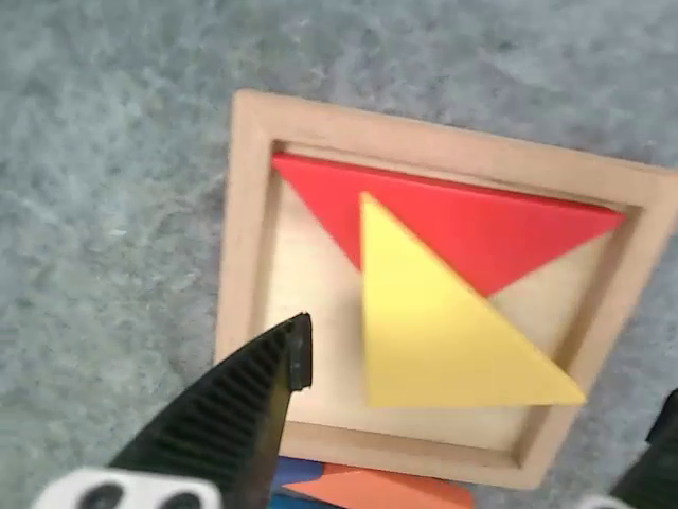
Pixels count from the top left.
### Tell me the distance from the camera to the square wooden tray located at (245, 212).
Roughly 13.1cm.

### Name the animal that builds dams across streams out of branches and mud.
The beaver.

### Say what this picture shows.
A square wooden tray on a mottled grey surface holds a red triangle, with a yellow triangle overlapping it and black gripper fingers at the edges.

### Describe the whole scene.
A light wooden tray sits on a mottled grey surface, with a red triangle inside it and a yellow triangle overlapping the red one and the tray's edge. Blue and orange pieces are partly visible below the tray. Black ridged gripper fingers reach in from the lower left and lower right.

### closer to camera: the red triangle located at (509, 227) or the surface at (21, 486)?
The red triangle located at (509, 227).

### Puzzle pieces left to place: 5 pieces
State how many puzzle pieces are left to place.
There are 5 pieces left to place.

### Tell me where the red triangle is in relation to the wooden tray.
The red triangle is inside the wooden tray, along its top side.

